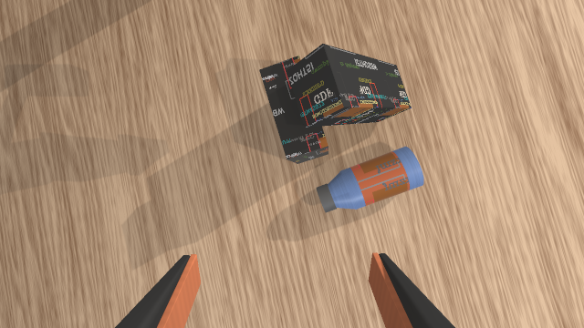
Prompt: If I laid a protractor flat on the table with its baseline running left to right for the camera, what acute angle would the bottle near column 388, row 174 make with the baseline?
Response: 21°

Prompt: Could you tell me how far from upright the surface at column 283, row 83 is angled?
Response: 90°

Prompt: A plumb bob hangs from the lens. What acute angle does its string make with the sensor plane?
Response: 82°

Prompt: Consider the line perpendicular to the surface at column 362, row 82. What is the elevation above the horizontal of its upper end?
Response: 37°

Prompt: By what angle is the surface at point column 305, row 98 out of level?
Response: 37°

